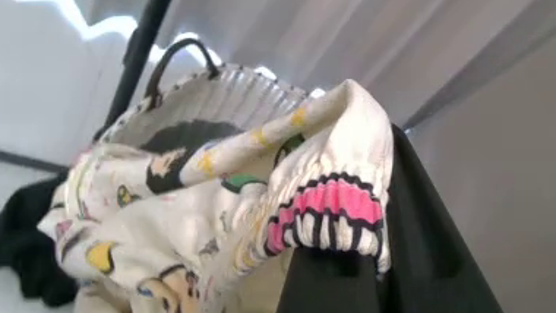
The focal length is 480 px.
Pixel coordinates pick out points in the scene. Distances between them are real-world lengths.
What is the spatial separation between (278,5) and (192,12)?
225 mm

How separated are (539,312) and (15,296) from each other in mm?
1051

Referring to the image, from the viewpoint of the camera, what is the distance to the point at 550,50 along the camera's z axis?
116.9 centimetres

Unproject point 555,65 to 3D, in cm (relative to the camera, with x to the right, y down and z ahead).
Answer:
(71.1, -23.4, 114.4)

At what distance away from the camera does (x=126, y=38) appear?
1.284 meters

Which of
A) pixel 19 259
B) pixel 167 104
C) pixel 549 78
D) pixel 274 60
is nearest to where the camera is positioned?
pixel 19 259

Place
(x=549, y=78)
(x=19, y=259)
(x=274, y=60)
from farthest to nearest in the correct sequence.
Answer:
(x=274, y=60) > (x=549, y=78) > (x=19, y=259)

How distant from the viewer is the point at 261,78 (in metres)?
0.830

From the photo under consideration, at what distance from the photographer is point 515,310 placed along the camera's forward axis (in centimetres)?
105.7

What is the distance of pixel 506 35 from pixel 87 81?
3.558 ft

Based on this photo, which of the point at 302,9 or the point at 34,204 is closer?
the point at 34,204

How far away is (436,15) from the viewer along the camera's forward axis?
3.986 ft

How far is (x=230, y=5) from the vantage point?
1.241 meters

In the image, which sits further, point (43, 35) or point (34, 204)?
point (43, 35)

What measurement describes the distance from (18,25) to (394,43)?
943mm

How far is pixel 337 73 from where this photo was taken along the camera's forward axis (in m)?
1.405

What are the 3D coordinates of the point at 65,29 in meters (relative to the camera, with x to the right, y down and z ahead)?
(-0.523, -0.314, 1.216)

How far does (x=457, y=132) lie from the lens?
1.353 metres

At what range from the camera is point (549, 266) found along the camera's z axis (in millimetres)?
1017

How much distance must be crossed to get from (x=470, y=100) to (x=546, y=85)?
0.748 ft

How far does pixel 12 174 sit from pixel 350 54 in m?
0.878

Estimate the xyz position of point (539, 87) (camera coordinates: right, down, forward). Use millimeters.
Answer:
(679, -181, 1167)

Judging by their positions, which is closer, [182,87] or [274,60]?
[182,87]
